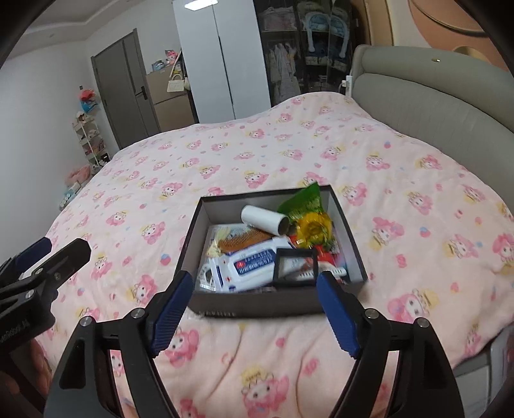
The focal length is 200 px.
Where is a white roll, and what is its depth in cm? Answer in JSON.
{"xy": [273, 222], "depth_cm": 38.4}
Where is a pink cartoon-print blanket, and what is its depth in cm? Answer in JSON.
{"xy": [386, 192], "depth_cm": 44.0}
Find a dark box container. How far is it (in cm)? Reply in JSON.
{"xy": [213, 209], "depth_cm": 45.8}
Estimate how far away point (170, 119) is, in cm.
191.1
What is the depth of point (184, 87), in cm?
163.3
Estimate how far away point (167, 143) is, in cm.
103.3
